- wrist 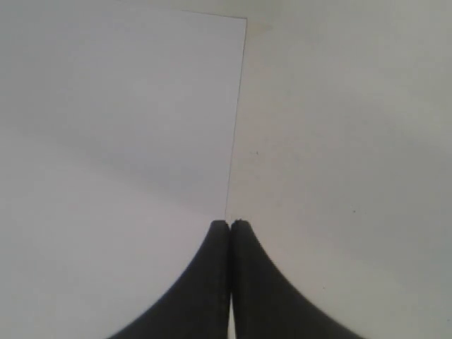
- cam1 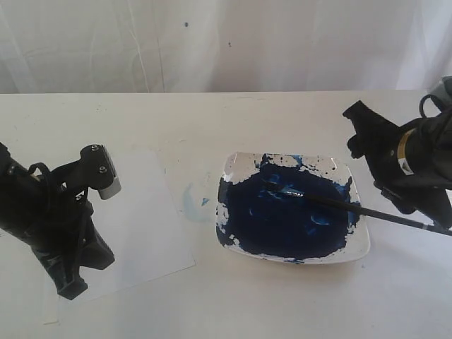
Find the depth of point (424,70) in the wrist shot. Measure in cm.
20.0
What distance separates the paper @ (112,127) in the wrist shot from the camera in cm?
19.3
